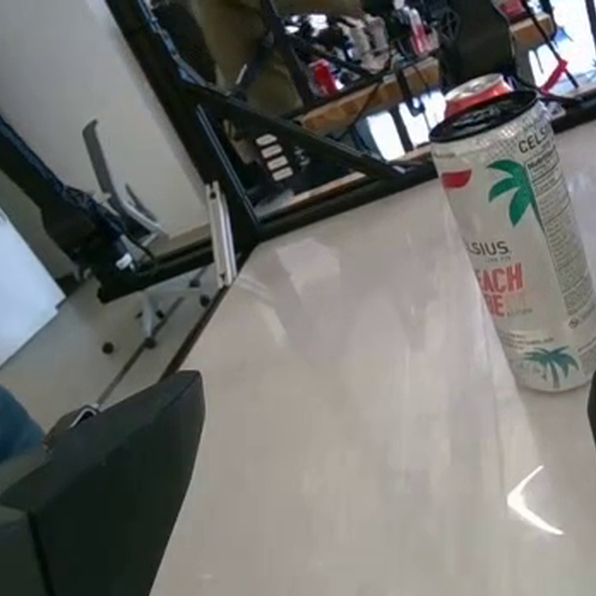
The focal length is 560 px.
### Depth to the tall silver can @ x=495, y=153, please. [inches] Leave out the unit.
9.9

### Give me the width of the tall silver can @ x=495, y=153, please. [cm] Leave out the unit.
5.4

